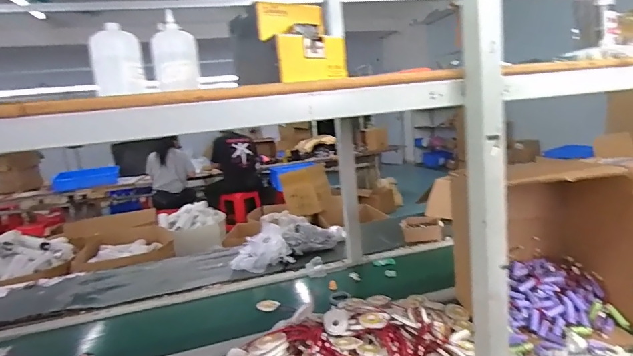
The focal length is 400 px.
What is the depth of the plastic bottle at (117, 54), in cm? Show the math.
Endpoints: (116, 22), (116, 95)
Actual span ≈ 15.6 cm
Apparent span = 95 − 22 = 73 px
Depth = focal length × actual span / apparent span = 400 × 15.6 / 73 = 85.5 cm
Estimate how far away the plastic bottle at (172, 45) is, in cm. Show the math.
Endpoints: (169, 9), (178, 90)
Actual span ≈ 18.6 cm
Apparent span = √((178 − 169)² + (90 − 9)²) = 81 px
Depth = focal length × actual span / apparent span = 400 × 18.6 / 81 = 91.9 cm
